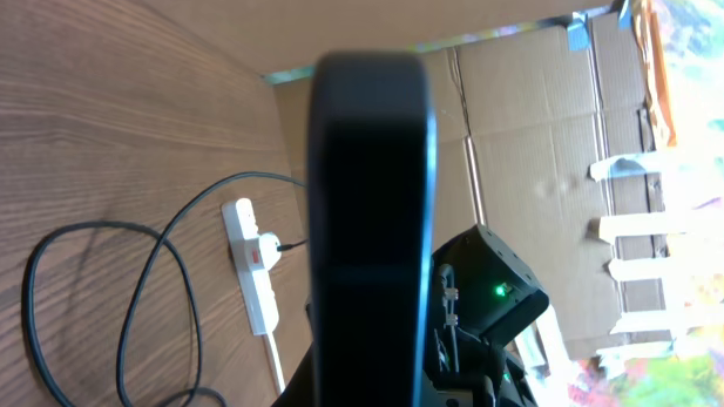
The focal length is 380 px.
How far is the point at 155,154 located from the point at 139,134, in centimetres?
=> Roughly 2.8 cm.
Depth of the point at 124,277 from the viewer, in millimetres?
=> Roughly 344 mm.
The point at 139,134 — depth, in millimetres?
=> Roughly 402 mm.
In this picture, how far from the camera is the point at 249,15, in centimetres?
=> Roughly 55.0 cm.
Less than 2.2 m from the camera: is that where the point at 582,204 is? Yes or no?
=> Yes.
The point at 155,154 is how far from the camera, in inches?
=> Roughly 16.6 in.
